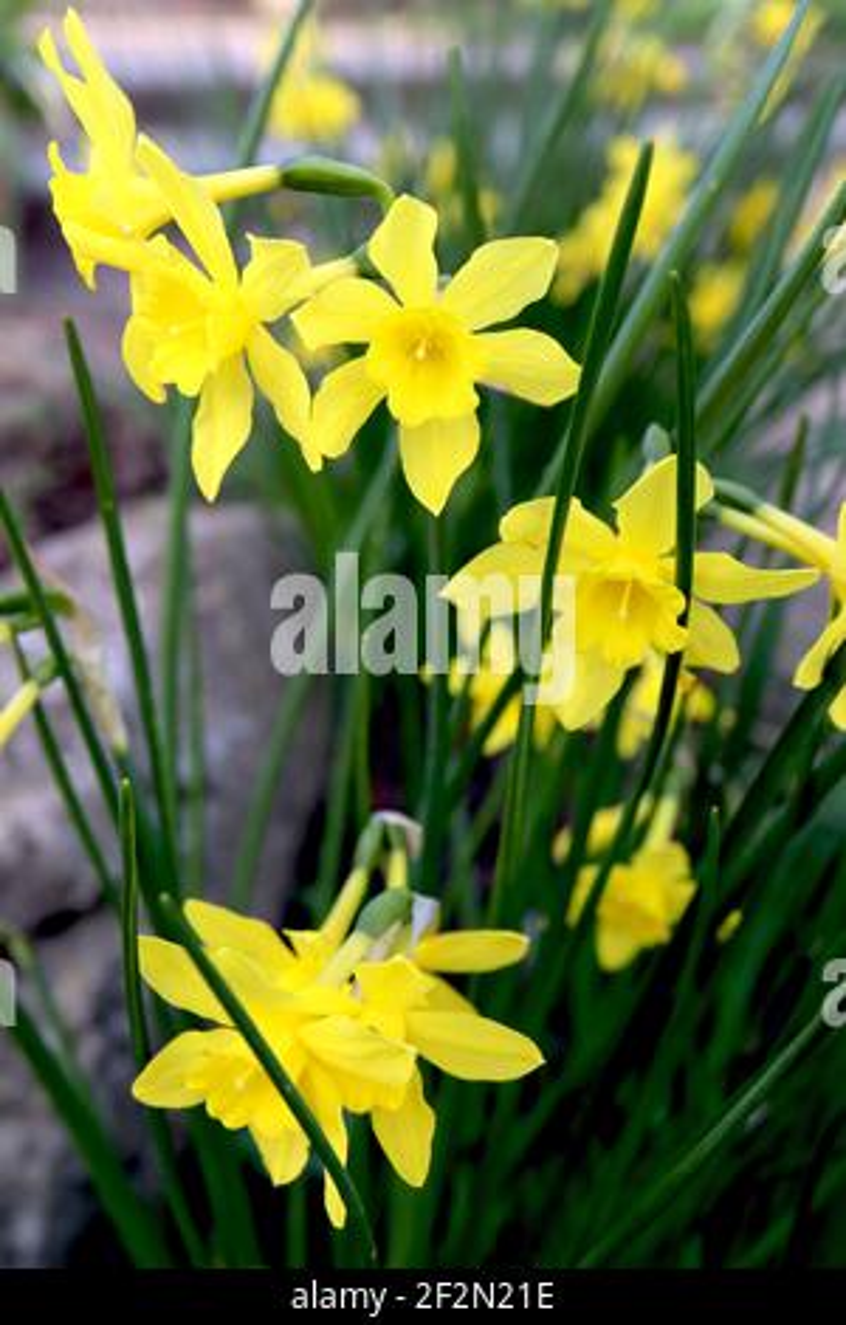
sensor-to-clump of daffodils at (x=334, y=1024) distance:
316 mm
real distance the flower cluster at (x=277, y=277) to the clump of daffodils at (x=334, y=1024):
103 mm
pixel (x=181, y=362) depth value:
325 mm
distance camera to the flower cluster at (x=277, y=277):
318 mm
